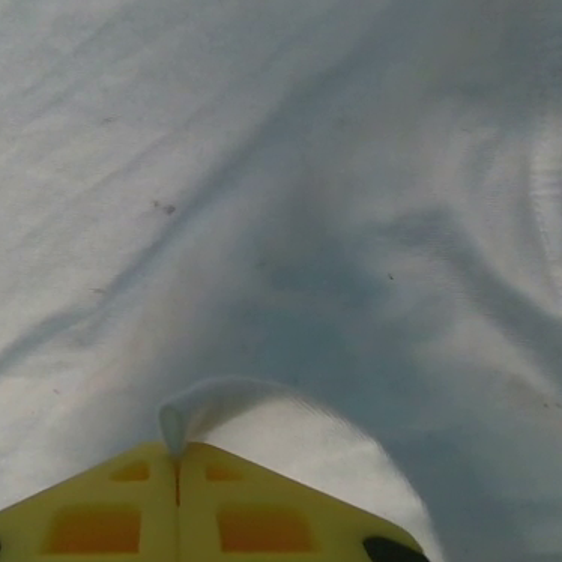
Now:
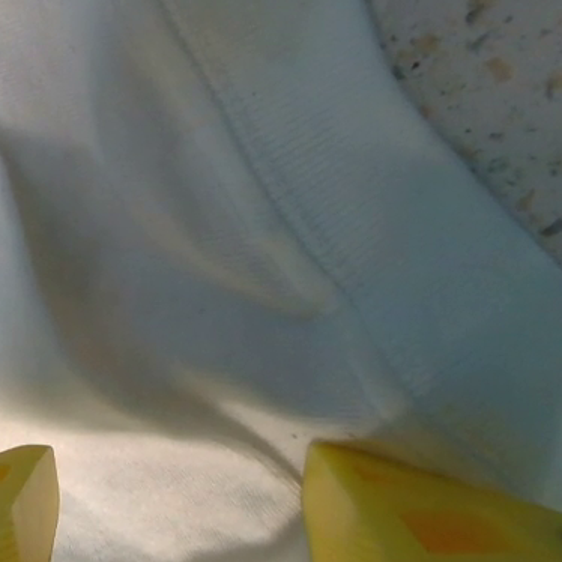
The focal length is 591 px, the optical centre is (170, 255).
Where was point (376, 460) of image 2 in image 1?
on the gripper
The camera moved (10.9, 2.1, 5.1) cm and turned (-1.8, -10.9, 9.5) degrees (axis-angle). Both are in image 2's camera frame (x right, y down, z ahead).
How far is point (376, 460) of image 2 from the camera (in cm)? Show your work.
In image 1: it moves with the camera, so can't triangulate
Depth ≈ 8.2 cm
